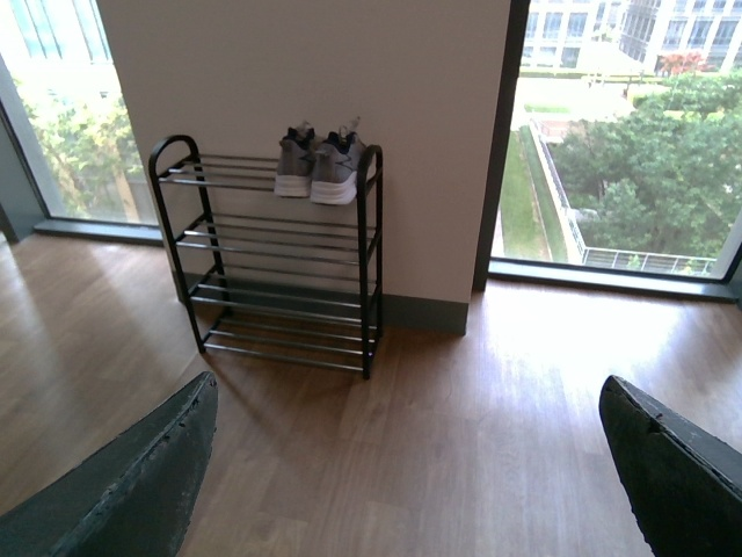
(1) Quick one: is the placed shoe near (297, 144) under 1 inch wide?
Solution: nope
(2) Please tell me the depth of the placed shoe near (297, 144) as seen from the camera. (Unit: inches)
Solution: 36.4 inches
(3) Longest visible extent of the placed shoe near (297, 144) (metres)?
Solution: 0.144 metres
